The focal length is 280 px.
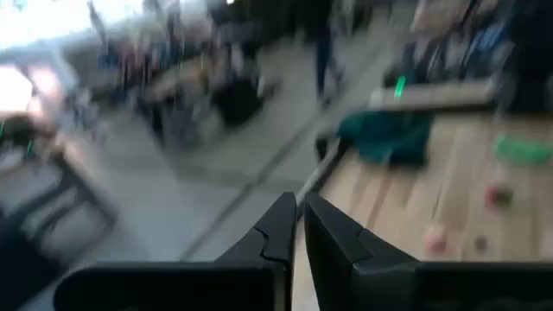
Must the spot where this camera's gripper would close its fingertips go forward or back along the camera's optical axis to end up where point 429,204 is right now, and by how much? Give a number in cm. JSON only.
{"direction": "forward", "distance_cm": 39.3}

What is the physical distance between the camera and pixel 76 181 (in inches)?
100.82

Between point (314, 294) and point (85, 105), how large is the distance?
4.536 meters

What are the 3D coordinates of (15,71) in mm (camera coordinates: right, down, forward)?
(-3343, -1106, 3527)

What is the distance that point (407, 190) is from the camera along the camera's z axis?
21.75 inches

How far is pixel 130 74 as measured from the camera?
10.922 feet

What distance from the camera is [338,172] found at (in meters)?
0.688

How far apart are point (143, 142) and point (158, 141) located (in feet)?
2.594

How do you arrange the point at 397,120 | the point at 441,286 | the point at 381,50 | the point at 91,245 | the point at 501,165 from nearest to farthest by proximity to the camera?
the point at 441,286, the point at 501,165, the point at 397,120, the point at 91,245, the point at 381,50

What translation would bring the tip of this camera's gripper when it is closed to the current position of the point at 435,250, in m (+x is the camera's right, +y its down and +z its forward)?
(0.226, 0.121, 0.310)

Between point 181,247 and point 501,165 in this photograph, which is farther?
point 181,247

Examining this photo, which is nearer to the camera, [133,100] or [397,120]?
[397,120]

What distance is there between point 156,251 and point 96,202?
0.982m

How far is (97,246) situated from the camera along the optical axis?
244.1cm

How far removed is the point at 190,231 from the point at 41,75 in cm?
324.5

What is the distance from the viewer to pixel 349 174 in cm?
66.8

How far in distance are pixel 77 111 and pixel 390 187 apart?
4.548 m

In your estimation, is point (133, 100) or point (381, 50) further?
point (381, 50)

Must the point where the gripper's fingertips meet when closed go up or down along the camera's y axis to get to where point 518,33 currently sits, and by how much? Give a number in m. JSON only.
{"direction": "up", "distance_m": 0.270}

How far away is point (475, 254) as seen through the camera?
0.394 metres

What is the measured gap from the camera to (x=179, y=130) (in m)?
3.337

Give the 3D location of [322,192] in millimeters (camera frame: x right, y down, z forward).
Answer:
(102, 79, 646)

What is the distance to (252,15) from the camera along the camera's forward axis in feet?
14.993

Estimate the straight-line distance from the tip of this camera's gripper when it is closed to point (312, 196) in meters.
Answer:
0.011

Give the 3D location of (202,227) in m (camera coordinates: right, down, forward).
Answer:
(-0.605, 0.553, 2.223)

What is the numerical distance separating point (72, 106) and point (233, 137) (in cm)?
235.9

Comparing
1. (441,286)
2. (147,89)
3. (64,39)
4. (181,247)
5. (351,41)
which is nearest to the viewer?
(441,286)
